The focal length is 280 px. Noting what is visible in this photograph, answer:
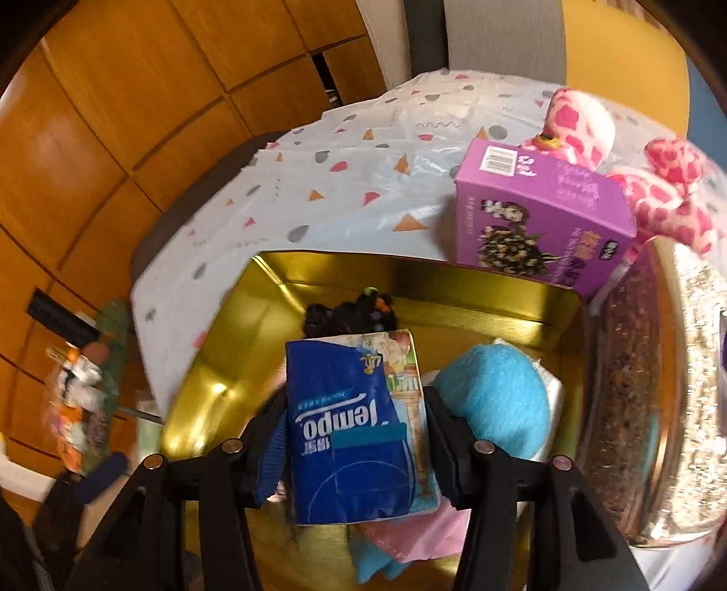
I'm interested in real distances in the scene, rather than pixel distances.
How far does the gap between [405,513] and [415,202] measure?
285mm

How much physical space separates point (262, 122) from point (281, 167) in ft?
1.777

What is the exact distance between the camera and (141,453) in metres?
0.631

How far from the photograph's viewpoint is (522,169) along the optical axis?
13.1 centimetres

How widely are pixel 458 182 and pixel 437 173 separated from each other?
0.604ft

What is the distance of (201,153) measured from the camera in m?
0.661

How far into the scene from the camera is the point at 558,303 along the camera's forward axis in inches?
6.00

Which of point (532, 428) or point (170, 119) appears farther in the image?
point (170, 119)

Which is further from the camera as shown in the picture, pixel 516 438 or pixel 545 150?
pixel 545 150

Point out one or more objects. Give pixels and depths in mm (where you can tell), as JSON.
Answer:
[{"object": "ornate tin lid", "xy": [650, 400]}, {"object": "gold tin box", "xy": [218, 346], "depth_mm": 233}, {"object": "pink-spotted plush toy", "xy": [582, 123]}, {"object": "blue Tempo tissue pack", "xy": [350, 432], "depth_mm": 92}, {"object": "purple carton", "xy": [541, 214], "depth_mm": 126}]

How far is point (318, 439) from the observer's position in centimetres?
9.1

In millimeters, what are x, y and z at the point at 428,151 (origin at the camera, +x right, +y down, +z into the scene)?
(96, -224, 320)

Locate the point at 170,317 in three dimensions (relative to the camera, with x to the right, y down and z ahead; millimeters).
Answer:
(-270, -1, 340)

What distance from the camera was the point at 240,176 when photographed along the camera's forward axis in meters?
0.508

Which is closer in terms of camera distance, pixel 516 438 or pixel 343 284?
pixel 516 438

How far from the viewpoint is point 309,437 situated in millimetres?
92

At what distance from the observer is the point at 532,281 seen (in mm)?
150

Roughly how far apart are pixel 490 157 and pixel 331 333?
0.153 m
